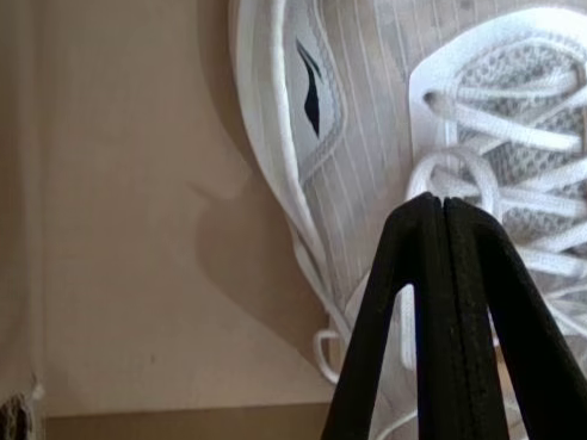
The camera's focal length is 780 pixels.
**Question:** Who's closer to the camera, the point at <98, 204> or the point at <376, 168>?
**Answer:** point at <376, 168>

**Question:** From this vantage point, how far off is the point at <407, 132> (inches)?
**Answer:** 6.5

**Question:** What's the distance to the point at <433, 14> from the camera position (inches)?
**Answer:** 5.9

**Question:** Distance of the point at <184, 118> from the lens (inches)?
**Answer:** 10.4

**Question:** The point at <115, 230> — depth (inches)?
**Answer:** 11.2

